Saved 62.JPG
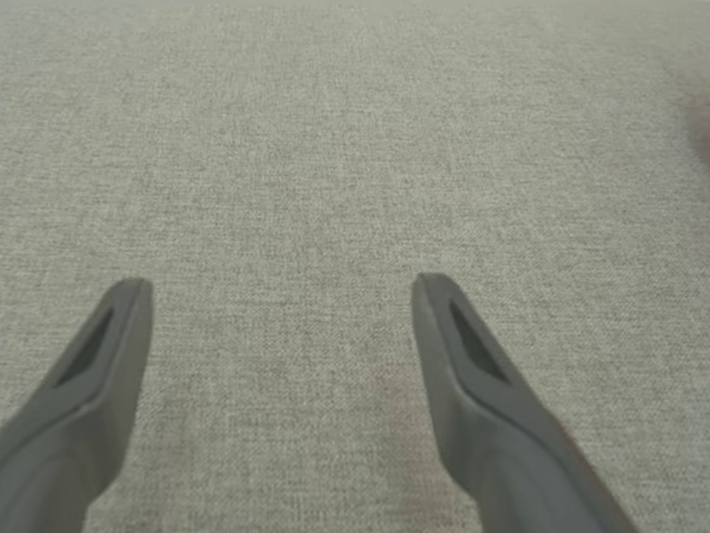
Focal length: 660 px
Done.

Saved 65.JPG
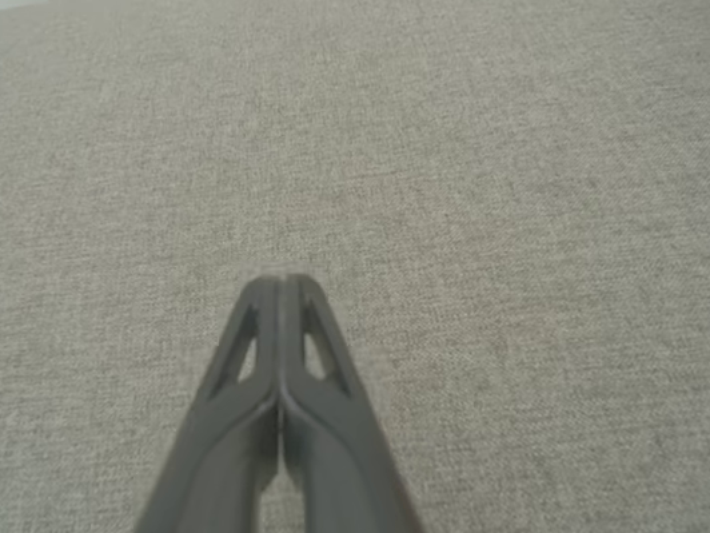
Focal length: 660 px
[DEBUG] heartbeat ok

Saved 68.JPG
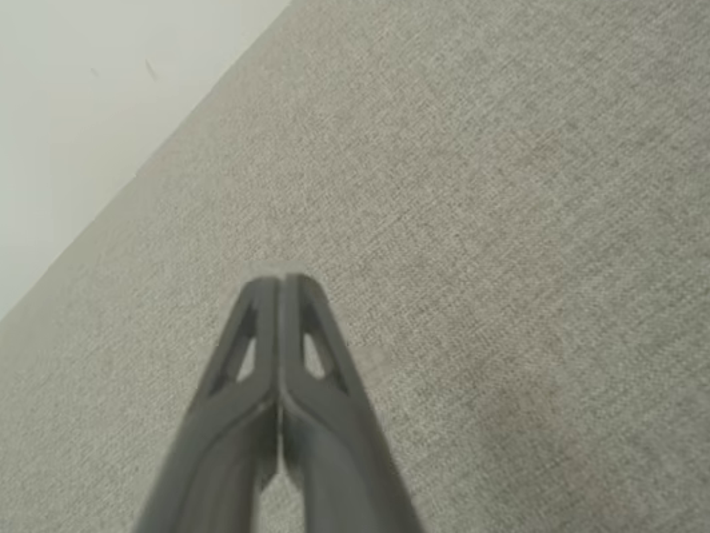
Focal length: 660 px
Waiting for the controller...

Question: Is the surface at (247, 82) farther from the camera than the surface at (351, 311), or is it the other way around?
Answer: The surface at (247, 82).

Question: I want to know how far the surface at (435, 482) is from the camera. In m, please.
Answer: 0.155 m.

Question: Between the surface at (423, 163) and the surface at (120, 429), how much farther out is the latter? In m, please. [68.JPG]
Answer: 0.037 m.

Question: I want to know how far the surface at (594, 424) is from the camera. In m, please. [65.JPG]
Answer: 0.141 m.

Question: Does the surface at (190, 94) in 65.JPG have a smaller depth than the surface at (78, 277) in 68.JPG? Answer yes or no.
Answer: Yes.

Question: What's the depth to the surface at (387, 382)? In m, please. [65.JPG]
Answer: 0.152 m.

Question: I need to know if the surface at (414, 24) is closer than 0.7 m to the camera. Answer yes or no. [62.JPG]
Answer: Yes.

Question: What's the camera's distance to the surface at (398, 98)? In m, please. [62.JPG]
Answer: 0.253 m.

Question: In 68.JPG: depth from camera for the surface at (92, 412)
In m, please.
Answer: 0.272 m.

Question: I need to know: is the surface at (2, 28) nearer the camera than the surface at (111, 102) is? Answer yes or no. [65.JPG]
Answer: No.

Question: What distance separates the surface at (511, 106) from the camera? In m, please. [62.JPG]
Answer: 0.254 m.

